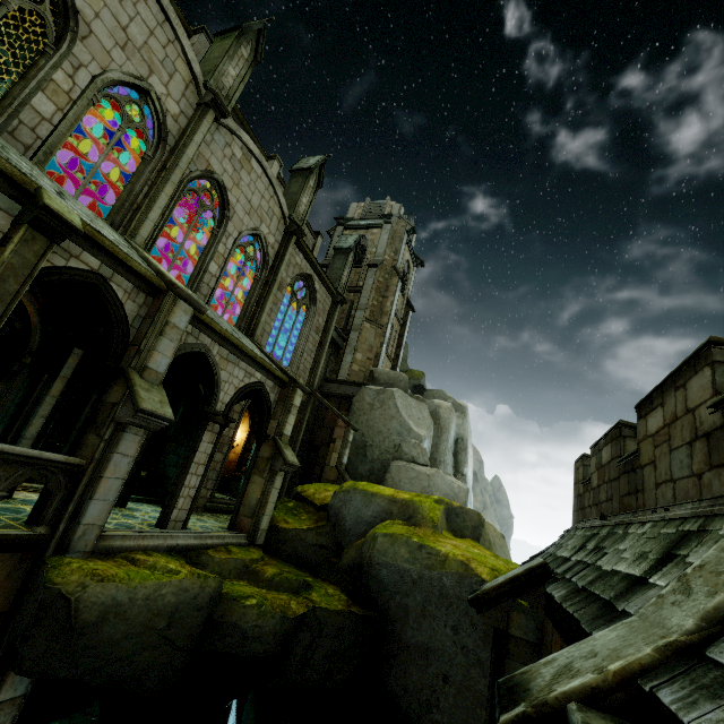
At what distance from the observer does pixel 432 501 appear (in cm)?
1277

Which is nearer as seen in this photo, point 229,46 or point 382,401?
point 229,46

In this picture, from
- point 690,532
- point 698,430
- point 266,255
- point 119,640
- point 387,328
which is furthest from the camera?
point 387,328

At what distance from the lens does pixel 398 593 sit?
9.61 metres

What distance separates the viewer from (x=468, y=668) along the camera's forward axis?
8.01 metres

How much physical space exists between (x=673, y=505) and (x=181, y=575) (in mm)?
8525

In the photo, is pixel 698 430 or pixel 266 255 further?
pixel 266 255

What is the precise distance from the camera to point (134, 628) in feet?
21.1

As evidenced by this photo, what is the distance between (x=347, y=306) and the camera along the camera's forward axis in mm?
26406

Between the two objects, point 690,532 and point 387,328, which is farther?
point 387,328

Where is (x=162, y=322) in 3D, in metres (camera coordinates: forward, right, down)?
(8.27, -4.56, -0.89)

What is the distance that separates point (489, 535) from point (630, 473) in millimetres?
16174

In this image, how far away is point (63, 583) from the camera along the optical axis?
233 inches

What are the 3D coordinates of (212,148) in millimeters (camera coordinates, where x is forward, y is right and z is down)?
(13125, -5435, -7731)

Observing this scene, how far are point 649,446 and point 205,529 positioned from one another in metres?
11.2

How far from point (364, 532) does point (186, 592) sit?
6237 millimetres

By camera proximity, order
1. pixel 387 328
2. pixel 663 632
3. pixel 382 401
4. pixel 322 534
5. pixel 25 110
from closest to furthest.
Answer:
pixel 663 632
pixel 25 110
pixel 322 534
pixel 382 401
pixel 387 328

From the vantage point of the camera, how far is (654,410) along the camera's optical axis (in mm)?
5797

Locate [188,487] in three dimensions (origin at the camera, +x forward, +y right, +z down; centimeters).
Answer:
(1006, -483, 347)

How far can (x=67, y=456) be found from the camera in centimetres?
690

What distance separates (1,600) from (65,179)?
22.2 meters

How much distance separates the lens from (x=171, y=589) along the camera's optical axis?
6969 mm

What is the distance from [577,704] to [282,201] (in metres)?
18.4
